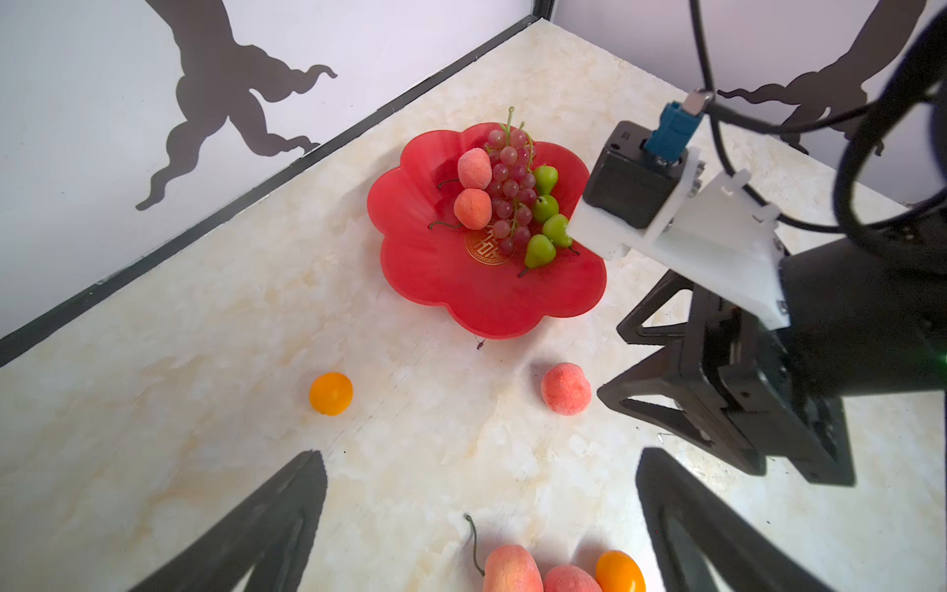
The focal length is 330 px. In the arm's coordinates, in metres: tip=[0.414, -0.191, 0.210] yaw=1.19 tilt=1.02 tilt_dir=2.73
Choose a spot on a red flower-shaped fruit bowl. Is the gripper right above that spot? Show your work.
Red flower-shaped fruit bowl: at (445, 268)
Spot straight below the gripper: (460, 488)
Offset right in the picture ≈ -0.020 m
Offset up in the picture ≈ 0.191 m
Picture right, in the arm's axes = (cos(yaw), sin(yaw)) = (cos(1.19), sin(1.19)) = (0.372, 0.928)
Picture up, in the arm's axes = (-sin(yaw), cos(yaw)) = (-0.928, 0.372)
Move = offset right × picture right + offset up × picture up = -0.020 × (0.372, 0.928) + 0.191 × (-0.928, 0.372) = (-0.185, 0.052) m
Goal = tip + move = (0.414, -0.191) + (-0.185, 0.052) = (0.229, -0.139) m
Distance to move = √((-0.185)² + 0.052²) = 0.192 m
Lined up (within 0.02 m)? 0.192 ≥ 0.02, so no
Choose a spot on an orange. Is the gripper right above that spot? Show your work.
Orange: at (330, 393)
Spot straight below the gripper: (460, 488)
Offset right in the picture ≈ -0.104 m
Offset up in the picture ≈ 0.061 m
Picture right, in the arm's axes = (cos(yaw), sin(yaw)) = (cos(1.19), sin(1.19)) = (0.372, 0.928)
Picture up, in the arm's axes = (-sin(yaw), cos(yaw)) = (-0.928, 0.372)
Move = offset right × picture right + offset up × picture up = -0.104 × (0.372, 0.928) + 0.061 × (-0.928, 0.372) = (-0.095, -0.074) m
Goal = tip + move = (0.414, -0.191) + (-0.095, -0.074) = (0.319, -0.265) m
Distance to move = √((-0.095)² + (-0.074)²) = 0.120 m
Lined up (within 0.02 m)? 0.120 ≥ 0.02, so no
